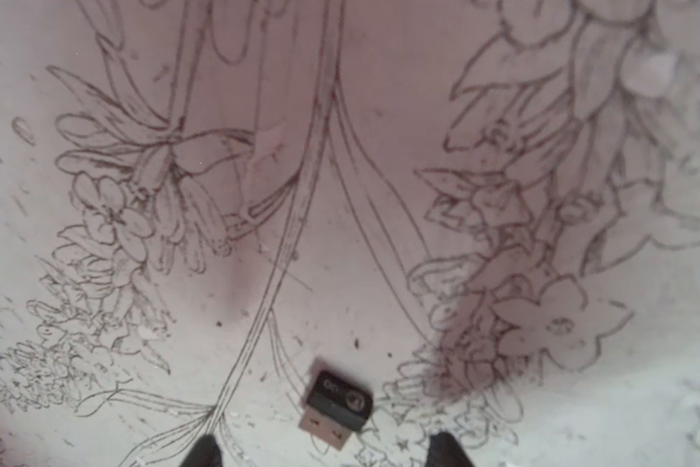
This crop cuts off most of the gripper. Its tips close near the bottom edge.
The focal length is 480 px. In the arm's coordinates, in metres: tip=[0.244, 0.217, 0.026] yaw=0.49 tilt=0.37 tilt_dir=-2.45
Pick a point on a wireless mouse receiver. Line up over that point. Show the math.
Wireless mouse receiver: pixel (335, 410)
Where the gripper would land: (359, 377)
Offset right in the image ≈ -0.005 m
Offset up in the image ≈ -0.009 m
Image right, in the arm's axes = (cos(yaw), sin(yaw)) = (cos(0.49), sin(0.49)) = (0.882, 0.471)
Image up, in the arm's axes = (-sin(yaw), cos(yaw)) = (-0.471, 0.882)
Move = offset right · image right + offset up · image up = -0.005 · (0.882, 0.471) + (-0.009) · (-0.471, 0.882) = (0.000, -0.010) m
Goal = tip + move = (0.244, 0.217) + (0.000, -0.010) = (0.244, 0.207) m
Distance to move = √(0.000² + (-0.010)²) = 0.010 m
Already lined up (within 0.02 m)? 0.010 < 0.02, so yes
